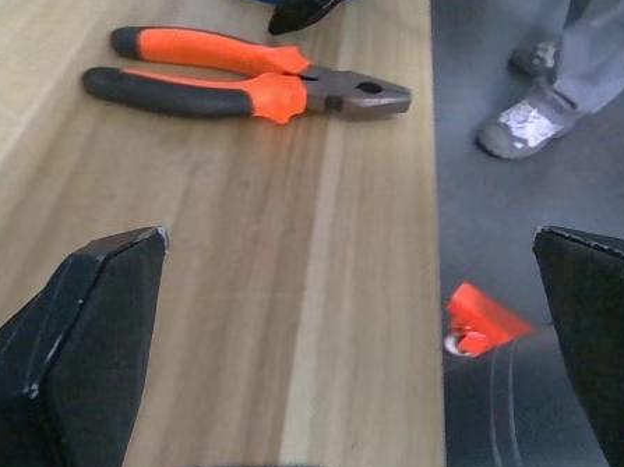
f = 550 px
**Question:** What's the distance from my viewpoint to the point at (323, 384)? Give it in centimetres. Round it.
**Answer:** 19 cm

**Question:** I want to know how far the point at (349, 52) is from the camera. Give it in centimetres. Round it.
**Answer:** 31 cm

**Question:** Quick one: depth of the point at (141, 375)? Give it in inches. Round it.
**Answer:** 3 in

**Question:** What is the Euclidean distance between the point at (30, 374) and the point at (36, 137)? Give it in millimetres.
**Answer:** 203 mm

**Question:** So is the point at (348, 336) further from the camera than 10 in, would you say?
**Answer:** no

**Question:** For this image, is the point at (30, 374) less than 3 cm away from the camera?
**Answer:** no

